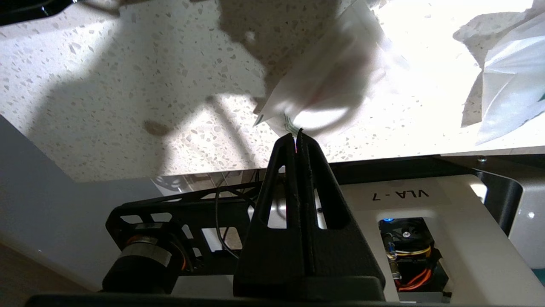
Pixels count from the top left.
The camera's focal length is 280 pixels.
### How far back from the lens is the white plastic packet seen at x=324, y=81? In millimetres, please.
Approx. 174mm

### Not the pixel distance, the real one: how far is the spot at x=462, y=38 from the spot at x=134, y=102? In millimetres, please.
Approx. 217mm

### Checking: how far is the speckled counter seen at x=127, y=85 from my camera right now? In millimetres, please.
Approx. 194mm

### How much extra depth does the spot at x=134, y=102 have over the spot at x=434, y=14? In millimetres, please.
Approx. 55mm

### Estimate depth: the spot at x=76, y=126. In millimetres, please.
Approx. 224mm

